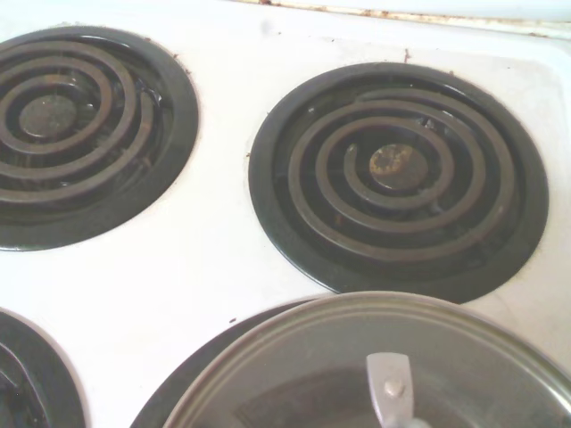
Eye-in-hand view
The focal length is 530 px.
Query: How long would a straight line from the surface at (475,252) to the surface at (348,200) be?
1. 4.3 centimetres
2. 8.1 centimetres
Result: 2
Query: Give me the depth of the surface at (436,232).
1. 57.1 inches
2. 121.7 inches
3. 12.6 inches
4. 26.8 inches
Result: 3
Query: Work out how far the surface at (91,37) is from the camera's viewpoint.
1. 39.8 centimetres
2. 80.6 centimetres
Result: 1
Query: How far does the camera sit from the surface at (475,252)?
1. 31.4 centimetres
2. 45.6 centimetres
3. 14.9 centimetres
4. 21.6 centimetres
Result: 1
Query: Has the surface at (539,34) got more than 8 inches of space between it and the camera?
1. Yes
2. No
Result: 1
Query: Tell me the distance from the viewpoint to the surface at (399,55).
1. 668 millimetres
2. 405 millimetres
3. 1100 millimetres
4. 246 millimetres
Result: 2
